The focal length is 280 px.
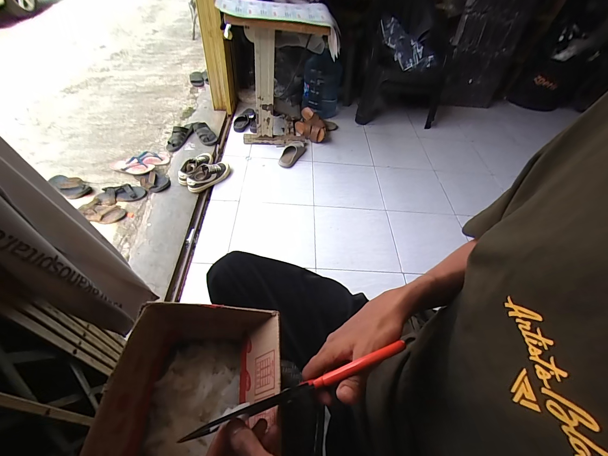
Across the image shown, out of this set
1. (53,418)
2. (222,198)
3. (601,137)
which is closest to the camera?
(601,137)

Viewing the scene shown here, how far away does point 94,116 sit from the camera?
1.83 m

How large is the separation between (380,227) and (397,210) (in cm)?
18.3

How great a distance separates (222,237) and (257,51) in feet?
2.94

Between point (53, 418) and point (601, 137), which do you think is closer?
point (601, 137)

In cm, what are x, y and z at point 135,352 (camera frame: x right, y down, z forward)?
(-19.4, 14.4, 32.1)

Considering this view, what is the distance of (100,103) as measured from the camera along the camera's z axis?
1.93 meters

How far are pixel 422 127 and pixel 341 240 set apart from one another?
4.119ft

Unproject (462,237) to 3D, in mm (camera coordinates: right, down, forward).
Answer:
(790, 48, 1383)

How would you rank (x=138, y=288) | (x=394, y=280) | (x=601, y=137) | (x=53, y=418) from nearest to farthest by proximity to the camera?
1. (x=601, y=137)
2. (x=138, y=288)
3. (x=53, y=418)
4. (x=394, y=280)

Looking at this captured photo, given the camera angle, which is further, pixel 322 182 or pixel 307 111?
pixel 307 111

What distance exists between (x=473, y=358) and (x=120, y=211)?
5.038ft

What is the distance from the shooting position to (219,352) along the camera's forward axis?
0.41m

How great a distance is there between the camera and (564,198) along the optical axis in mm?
200

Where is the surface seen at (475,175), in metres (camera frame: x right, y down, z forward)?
(1.095, -0.333, 1.772)

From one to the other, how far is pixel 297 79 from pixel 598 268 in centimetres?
193.2

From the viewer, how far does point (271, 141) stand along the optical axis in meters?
1.75

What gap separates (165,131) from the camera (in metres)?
1.77

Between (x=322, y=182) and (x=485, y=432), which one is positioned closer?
(x=485, y=432)

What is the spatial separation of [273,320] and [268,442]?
0.403 feet

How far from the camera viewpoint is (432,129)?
2050mm

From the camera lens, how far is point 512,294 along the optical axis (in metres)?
0.21

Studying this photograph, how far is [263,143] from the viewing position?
1757mm
